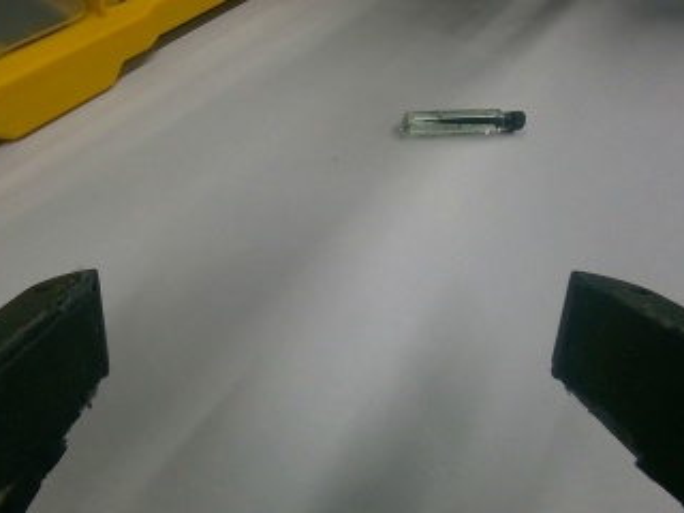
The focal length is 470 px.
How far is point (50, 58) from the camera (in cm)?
17.8
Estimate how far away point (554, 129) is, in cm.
20.6
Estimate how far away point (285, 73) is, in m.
0.220
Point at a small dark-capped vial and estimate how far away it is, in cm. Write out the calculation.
Location: (467, 122)
Edge pixels: (400, 124), (524, 119)
Size in pixels = √((524 − 400)² + (124 − 119)²) = 124 px
True size ≈ 5.4 cm
Distance = focal length × true size ÷ size in pixels = 470 × 5.4 ÷ 124 = 20.5 cm
